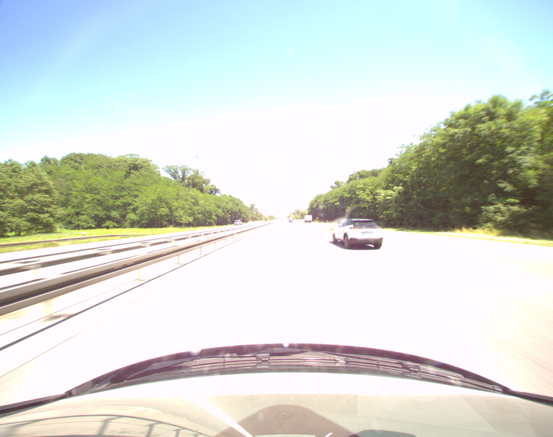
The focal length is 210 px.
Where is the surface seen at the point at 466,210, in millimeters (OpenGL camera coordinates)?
(18157, 634, -20185)

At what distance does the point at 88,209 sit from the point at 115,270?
71.9m

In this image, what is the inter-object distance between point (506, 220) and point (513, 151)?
590cm

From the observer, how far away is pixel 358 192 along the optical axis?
180 feet

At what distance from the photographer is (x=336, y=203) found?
69.1 meters

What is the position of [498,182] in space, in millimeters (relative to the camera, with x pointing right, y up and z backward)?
(20349, 3204, -19311)

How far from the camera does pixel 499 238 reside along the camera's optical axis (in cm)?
1422

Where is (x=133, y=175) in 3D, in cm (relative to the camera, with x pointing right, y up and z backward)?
(-5123, 1420, -7199)

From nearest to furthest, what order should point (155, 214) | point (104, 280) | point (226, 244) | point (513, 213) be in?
point (104, 280) → point (226, 244) → point (513, 213) → point (155, 214)

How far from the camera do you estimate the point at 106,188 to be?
5929 cm

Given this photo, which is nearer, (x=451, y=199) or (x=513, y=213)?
(x=513, y=213)

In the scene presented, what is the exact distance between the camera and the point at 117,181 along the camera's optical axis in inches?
2450

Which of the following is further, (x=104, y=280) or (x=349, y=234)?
(x=349, y=234)

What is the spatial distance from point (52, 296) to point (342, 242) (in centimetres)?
1096

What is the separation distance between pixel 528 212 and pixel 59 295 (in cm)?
2673

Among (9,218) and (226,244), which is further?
(9,218)

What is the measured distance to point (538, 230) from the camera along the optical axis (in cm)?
1522

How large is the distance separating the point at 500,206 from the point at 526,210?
1866 mm

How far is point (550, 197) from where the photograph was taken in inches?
592

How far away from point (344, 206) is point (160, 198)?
55.8 m

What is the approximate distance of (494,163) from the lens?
1832 cm

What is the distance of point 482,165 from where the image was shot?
19.9 meters

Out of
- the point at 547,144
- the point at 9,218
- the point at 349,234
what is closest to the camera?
the point at 349,234
